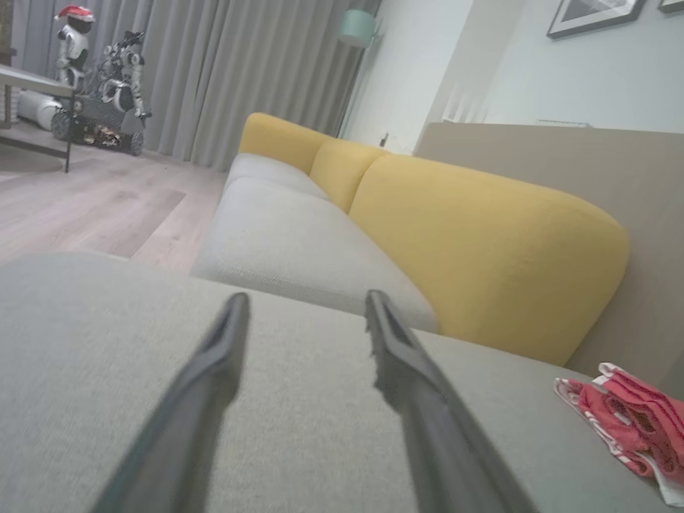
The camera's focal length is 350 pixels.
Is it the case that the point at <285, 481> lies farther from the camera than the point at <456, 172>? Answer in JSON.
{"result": false}

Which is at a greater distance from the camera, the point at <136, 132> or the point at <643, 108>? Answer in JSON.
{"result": "point at <136, 132>"}

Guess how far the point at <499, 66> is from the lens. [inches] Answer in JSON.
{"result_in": 77.4}

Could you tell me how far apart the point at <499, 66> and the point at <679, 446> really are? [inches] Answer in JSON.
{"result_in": 80.5}

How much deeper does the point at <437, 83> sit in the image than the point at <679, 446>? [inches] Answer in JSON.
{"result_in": 62.0}

